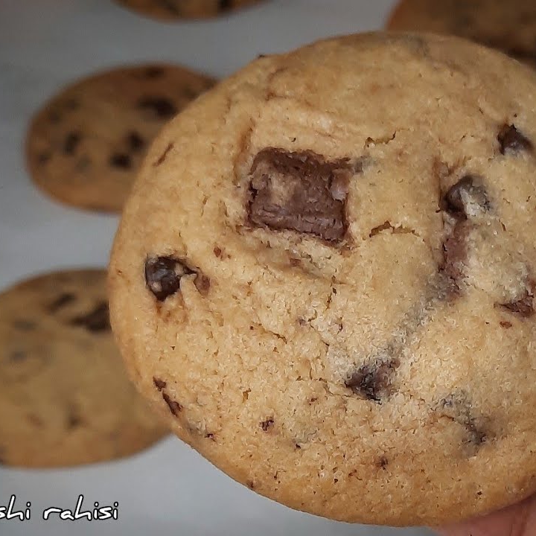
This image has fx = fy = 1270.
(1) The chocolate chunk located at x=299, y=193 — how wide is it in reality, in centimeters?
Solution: Something like 1.4 centimeters.
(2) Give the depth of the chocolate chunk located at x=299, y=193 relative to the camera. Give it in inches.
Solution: 8.7 inches, roughly.
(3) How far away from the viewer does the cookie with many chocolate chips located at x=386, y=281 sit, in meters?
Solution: Looks like 0.216 meters.
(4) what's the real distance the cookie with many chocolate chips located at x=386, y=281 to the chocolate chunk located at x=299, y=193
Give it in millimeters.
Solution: Somewhere around 22 millimeters.
